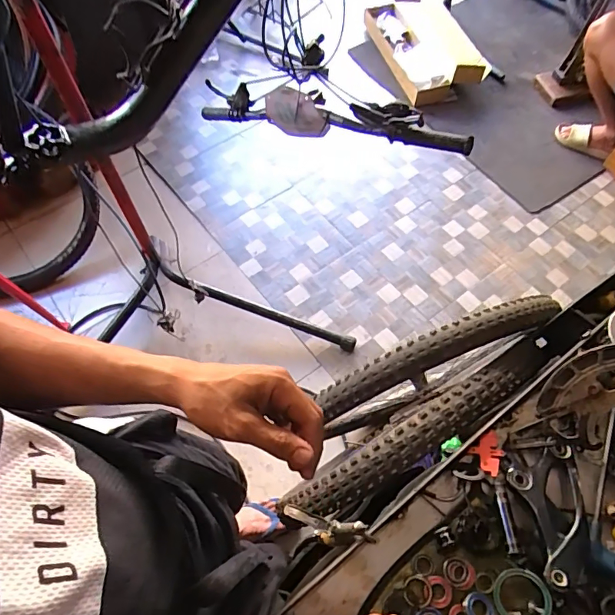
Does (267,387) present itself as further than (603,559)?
No

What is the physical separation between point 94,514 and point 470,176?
1.86 meters

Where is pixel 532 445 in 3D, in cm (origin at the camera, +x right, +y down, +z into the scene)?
(25.4, 15.6, 48.1)

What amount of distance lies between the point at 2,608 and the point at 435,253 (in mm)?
1630

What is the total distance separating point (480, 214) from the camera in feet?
5.75

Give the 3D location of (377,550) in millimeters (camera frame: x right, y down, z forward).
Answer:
(74, 253, 444)

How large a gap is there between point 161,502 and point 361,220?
60.07 inches

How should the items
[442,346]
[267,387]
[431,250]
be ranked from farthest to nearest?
[431,250] → [442,346] → [267,387]

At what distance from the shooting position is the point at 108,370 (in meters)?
0.37

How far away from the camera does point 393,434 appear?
2.320 feet

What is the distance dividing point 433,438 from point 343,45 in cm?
208.0

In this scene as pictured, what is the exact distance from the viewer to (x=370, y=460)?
0.71 meters

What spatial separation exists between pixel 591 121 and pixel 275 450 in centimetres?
209.6

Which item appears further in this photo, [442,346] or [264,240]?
[264,240]

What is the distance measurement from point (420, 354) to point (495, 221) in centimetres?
119.1

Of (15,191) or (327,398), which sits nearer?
(327,398)

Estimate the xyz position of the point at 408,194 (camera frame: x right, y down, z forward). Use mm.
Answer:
(406, -443, 1789)

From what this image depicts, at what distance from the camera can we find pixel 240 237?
5.661 ft

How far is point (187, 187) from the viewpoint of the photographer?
1.83m

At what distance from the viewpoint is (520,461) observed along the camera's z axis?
482 millimetres

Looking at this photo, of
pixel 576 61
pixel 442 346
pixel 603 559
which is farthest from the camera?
pixel 576 61

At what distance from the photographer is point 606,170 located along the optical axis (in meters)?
1.75

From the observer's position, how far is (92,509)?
0.29 m
